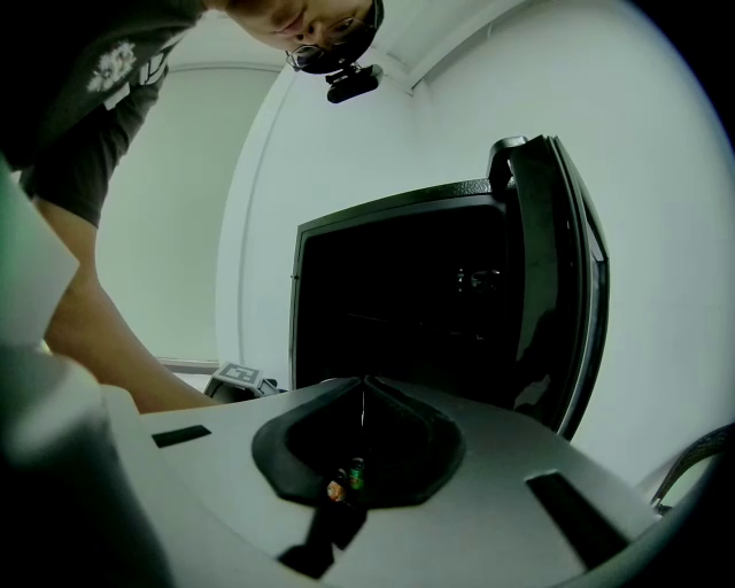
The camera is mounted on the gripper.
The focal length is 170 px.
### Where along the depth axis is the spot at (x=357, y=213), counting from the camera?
9.3 inches

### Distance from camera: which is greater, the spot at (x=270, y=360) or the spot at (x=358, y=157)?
the spot at (x=358, y=157)

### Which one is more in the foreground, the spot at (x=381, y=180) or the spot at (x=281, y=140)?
the spot at (x=281, y=140)

